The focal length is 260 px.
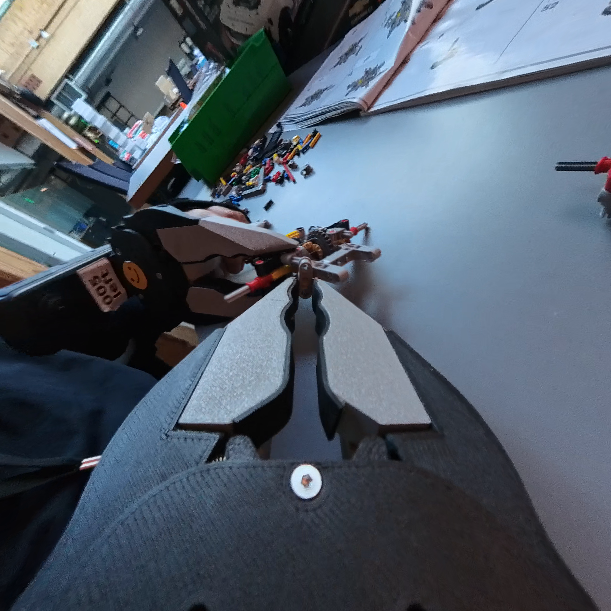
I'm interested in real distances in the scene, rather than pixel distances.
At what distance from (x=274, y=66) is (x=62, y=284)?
0.580 metres

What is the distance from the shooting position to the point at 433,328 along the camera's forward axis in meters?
0.144

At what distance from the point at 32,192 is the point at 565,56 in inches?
280.64

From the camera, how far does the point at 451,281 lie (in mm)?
150

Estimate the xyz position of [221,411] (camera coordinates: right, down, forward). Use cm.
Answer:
(-2.2, 2.8, 6.7)

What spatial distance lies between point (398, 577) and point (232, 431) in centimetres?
4.1

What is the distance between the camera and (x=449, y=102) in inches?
8.85

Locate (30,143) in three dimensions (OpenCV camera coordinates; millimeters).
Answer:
(-5284, -3105, 4918)

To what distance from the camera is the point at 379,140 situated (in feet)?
0.860

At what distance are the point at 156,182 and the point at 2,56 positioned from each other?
697.1cm

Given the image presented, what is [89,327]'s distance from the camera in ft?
0.602

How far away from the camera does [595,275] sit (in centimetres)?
11.2

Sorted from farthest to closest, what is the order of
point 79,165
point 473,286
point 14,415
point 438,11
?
point 79,165, point 438,11, point 14,415, point 473,286

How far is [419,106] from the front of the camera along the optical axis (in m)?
0.248

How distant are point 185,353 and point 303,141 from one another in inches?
38.56

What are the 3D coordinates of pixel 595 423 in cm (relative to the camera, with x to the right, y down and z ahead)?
(10.6, 4.3, 9.3)

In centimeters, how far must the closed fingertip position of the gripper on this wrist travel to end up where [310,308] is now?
6.1

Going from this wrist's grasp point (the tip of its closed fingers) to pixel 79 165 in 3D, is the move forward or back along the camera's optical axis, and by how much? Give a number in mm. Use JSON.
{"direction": "forward", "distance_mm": 1041}

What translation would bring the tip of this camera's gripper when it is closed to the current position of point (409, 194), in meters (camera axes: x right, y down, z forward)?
(0.083, -0.073, 0.049)

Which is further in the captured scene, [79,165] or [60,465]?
[79,165]

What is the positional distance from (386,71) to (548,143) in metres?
0.226

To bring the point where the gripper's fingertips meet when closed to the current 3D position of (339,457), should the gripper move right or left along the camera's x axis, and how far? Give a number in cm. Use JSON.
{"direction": "right", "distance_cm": 1.9}

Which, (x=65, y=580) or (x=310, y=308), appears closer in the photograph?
(x=65, y=580)

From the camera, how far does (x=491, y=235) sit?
0.148 metres

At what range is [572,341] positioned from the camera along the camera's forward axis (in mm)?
107

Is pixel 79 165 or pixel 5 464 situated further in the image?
pixel 79 165

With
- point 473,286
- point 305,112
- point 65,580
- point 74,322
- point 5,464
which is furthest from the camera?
point 305,112
